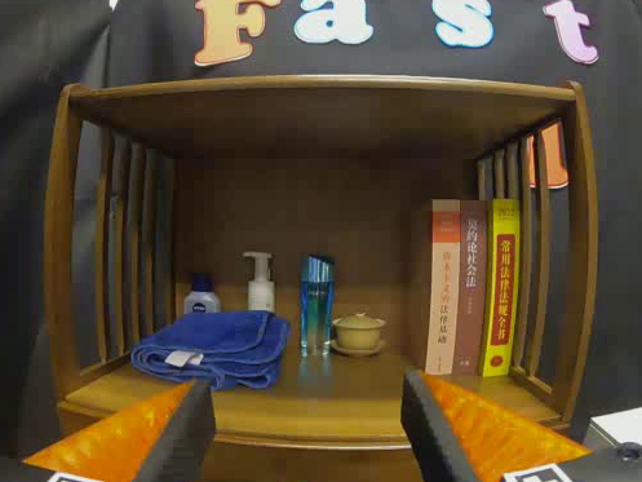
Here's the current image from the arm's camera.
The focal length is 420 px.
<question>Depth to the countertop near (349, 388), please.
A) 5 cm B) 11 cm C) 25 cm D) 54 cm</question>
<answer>D</answer>
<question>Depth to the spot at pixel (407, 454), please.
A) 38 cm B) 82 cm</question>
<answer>A</answer>
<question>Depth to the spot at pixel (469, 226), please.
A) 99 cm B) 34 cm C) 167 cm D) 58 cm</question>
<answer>D</answer>
